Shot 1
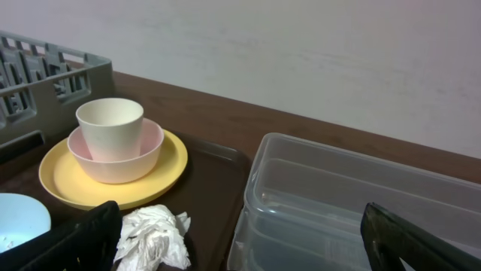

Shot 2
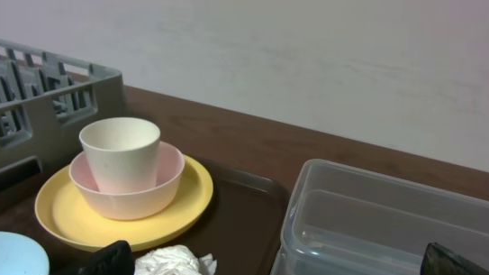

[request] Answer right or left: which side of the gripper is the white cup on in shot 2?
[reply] left
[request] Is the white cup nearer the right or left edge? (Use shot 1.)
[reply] left
